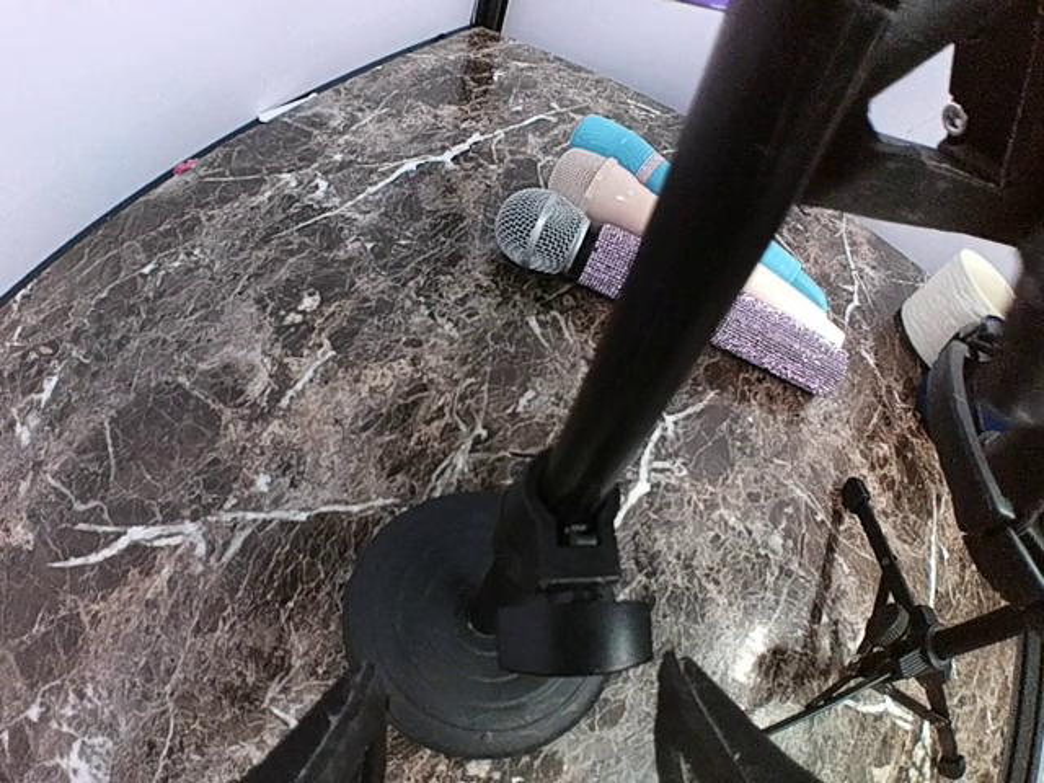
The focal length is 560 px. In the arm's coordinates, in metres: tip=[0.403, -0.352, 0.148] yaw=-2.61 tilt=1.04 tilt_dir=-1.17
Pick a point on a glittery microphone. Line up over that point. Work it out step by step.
Glittery microphone: at (545, 235)
Where the gripper would land: (521, 690)
Offset right in the image ≈ 0.039 m
Offset up in the image ≈ 0.239 m
Image right, in the arm's axes = (cos(yaw), sin(yaw)) = (cos(-2.61), sin(-2.61)) = (-0.862, -0.507)
Image up, in the arm's axes = (-sin(yaw), cos(yaw)) = (0.507, -0.862)
Move = offset right · image right + offset up · image up = 0.039 · (-0.862, -0.507) + 0.239 · (0.507, -0.862) = (0.088, -0.226) m
Goal = tip + move = (0.403, -0.352) + (0.088, -0.226) = (0.491, -0.578) m
Distance to move = √(0.088² + (-0.226)²) = 0.243 m
Lined up to begin with (within 0.02 m)? 0.243 ≥ 0.02, so no
